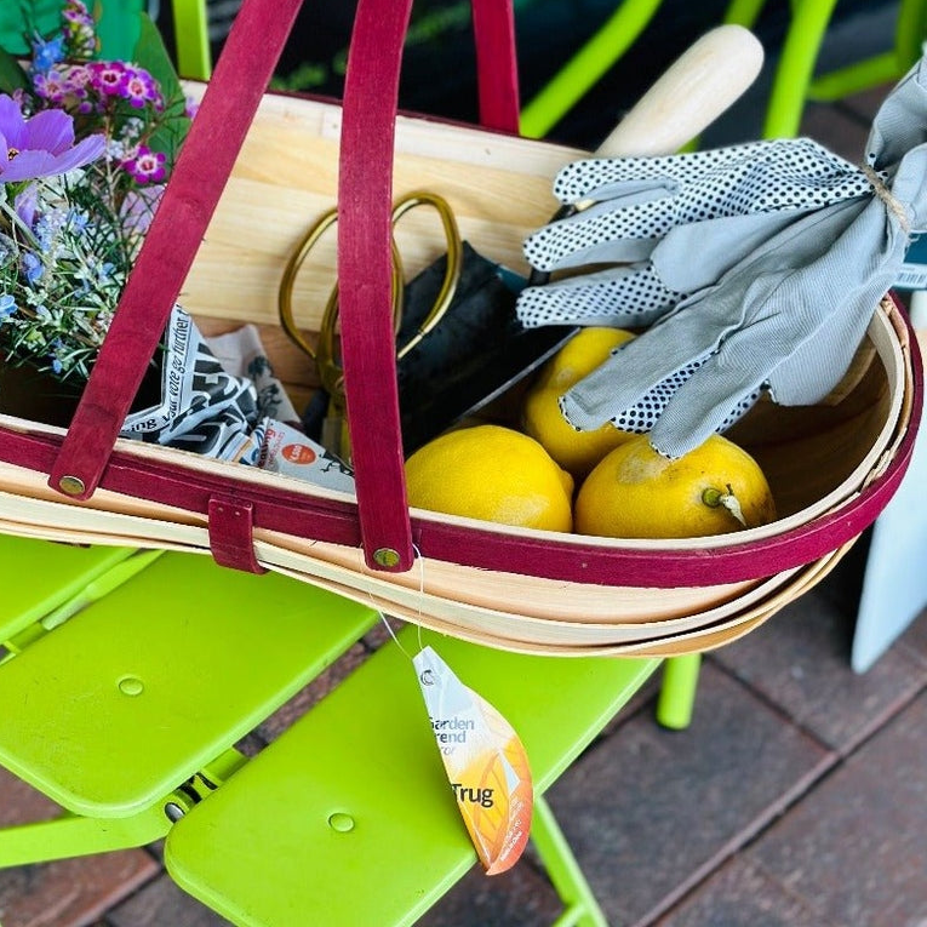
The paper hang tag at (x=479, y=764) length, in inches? approximately 3.6 inches
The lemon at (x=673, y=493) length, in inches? approximately 3.0 inches
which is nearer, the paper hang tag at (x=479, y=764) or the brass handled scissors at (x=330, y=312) the paper hang tag
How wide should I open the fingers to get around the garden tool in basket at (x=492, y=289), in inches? approximately 2.4 inches
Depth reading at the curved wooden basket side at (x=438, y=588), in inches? approximately 36.4 inches
